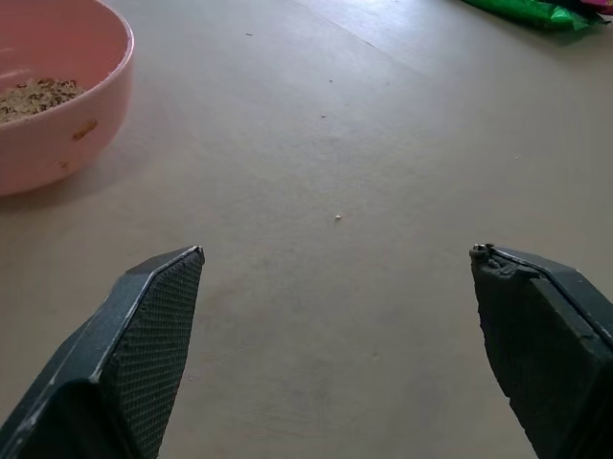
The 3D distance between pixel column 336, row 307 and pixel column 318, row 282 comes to 1.5 centimetres.
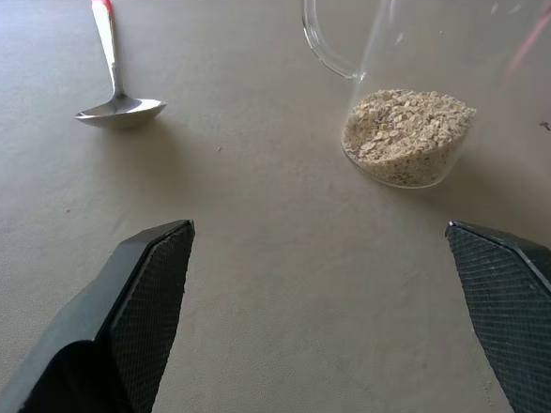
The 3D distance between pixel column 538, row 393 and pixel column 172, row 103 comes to 19.5 centimetres.
